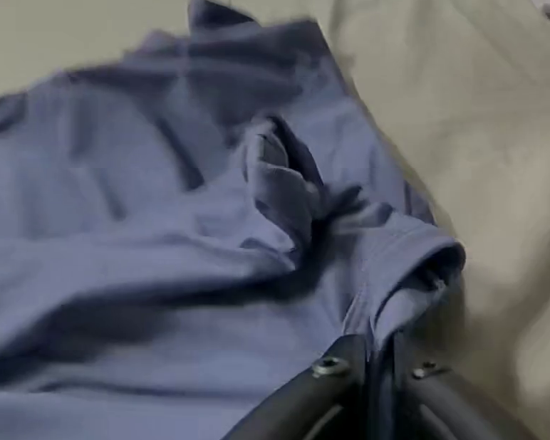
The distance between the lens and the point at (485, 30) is 0.27 m.
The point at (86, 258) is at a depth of 0.18 m.
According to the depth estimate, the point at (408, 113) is 0.23 m from the camera.
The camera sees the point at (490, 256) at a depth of 0.16 m.
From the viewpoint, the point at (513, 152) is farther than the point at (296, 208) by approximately 0.03 m.
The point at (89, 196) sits 0.22 m from the camera.
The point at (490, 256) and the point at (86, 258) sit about 0.19 m from each other.
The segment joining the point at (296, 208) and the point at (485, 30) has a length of 0.24 m.
